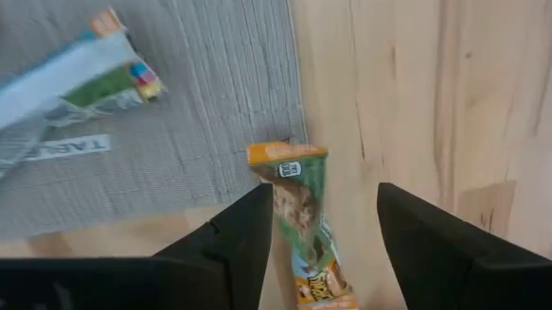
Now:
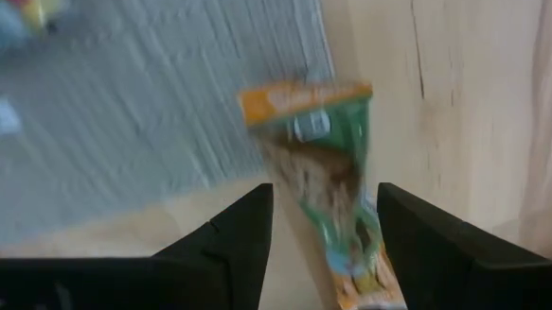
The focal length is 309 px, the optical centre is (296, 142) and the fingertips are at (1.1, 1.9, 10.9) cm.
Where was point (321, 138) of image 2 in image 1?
[294, 177]
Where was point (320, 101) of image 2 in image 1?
[296, 154]
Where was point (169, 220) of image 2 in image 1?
[184, 225]
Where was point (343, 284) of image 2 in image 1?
[301, 287]
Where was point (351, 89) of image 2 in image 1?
[315, 149]
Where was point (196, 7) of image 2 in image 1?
[231, 95]
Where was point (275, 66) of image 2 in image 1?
[271, 133]
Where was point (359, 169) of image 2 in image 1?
[318, 201]
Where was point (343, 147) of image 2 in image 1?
[308, 185]
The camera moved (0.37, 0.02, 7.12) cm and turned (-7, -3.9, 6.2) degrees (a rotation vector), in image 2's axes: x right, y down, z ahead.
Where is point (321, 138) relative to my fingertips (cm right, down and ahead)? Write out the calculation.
In image 1: (294, 177)
Lens distortion: small
Corrected for the turn = (294, 177) rotated by (7, 3.9, -6.2) degrees = (317, 138)
Disparity in x = 317 - 321 = -4 px, too small to triangulate
Depth by eye ≈ 11.6 cm
Right of the camera = (x - centre x) · depth / focal length = (321 - 296) · 11.6 / 309 = 0.9 cm
Down from the camera = (y - centre y) · depth / focal length = (138 - 142) · 11.6 / 309 = -0.2 cm
From the fingertips = (right, down, depth) - fingertips = (0.9, -0.2, 11.6) - (1.1, 1.9, 10.9) = (-0.2, -2.1, 0.7) cm
Between the fingers? maybe
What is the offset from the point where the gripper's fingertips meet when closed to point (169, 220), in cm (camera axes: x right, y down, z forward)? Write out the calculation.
In image 1: (184, 225)
Lens distortion: small
Corrected for the turn = (184, 225) rotated by (7, 3.9, -6.2) degrees = (217, 194)
Disparity in x = 217 - 169 = 48 px
Pixels from centre = 217 - 296 = -79 px
Depth = (focal length · move right - pixels from centre · move ahead) / disparity = (309 · 0.37 - (-79) · 7.12) / 48 = (114.33 - (-562.48)) / 48 = 676.81 / 48 = 14.1 cm
Right of the camera = (x - centre x) · depth / focal length = (169 - 296) · 14.1 / 309 = -5.8 cm
Down from the camera = (y - centre y) · depth / focal length = (220 - 142) · 14.1 / 309 = 3.6 cm
From the fingertips = (right, down, depth) - fingertips = (-5.8, 3.6, 14.1) - (1.1, 1.9, 10.9) = (-6.9, 1.7, 3.2) cm
Between the fingers? no
